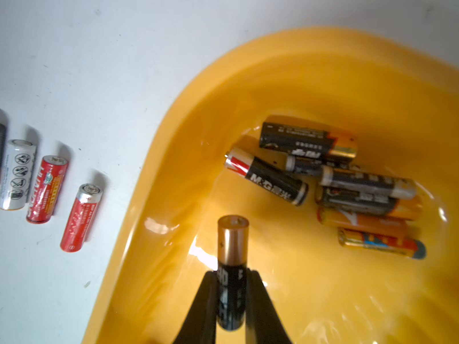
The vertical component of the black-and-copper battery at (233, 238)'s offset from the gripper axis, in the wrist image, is 1.2 inches up.
